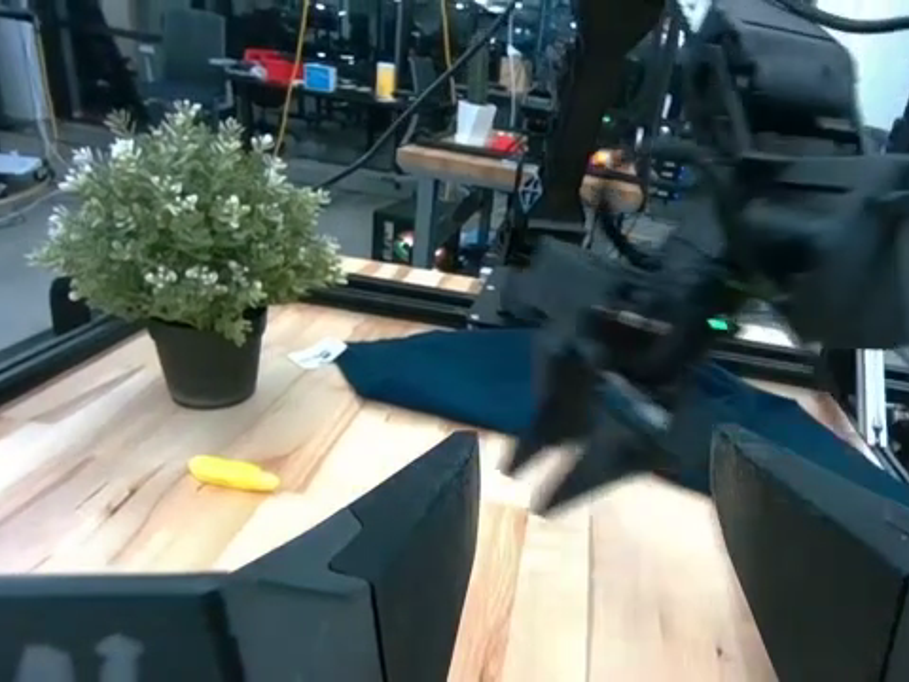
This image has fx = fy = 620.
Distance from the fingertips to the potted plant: 38 centimeters.
